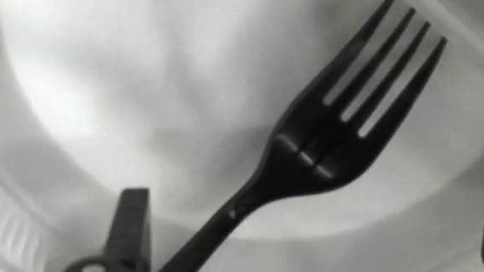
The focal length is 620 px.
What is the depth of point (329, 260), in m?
0.204
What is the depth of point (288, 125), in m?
0.174
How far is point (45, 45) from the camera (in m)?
0.177
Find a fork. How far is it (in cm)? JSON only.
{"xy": [317, 155], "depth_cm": 17.5}
